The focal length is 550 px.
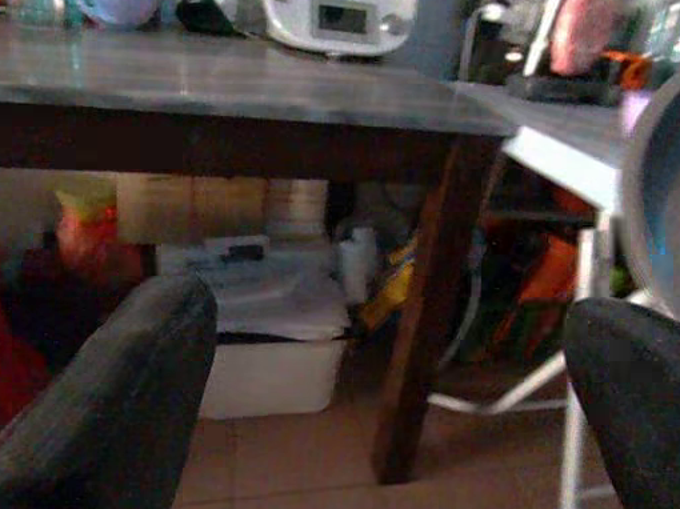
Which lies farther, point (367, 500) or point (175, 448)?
point (367, 500)

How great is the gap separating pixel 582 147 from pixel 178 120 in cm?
44.0

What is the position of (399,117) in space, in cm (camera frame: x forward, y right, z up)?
(63.2, 6.8, 15.6)

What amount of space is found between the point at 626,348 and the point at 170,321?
0.07 metres

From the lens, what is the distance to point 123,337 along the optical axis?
7.4 centimetres

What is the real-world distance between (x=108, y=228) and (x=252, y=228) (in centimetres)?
29.6

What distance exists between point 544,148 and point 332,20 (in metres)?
0.49

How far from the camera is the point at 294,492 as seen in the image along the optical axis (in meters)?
0.99

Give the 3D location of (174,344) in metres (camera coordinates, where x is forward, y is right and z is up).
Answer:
(0.079, -0.024, -0.013)

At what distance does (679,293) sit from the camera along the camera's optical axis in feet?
0.57

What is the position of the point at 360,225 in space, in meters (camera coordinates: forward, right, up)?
(1.245, 0.046, 0.063)

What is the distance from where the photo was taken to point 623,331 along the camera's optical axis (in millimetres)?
83

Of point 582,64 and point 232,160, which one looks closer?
point 232,160

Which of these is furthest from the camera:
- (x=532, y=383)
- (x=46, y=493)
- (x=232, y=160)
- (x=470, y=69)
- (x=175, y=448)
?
(x=470, y=69)

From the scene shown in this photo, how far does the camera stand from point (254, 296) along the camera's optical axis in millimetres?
1055

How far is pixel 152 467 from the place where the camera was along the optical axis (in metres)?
0.07

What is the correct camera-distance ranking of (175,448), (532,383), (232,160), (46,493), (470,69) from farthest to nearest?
1. (470,69)
2. (532,383)
3. (232,160)
4. (175,448)
5. (46,493)

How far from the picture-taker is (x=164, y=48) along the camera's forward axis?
0.83m

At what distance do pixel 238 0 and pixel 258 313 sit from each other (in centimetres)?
59.7

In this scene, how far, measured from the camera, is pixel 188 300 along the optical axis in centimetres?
8.8

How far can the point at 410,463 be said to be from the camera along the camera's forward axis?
0.99 metres

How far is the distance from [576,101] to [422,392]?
54.5 centimetres

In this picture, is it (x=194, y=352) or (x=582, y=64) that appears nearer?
(x=194, y=352)
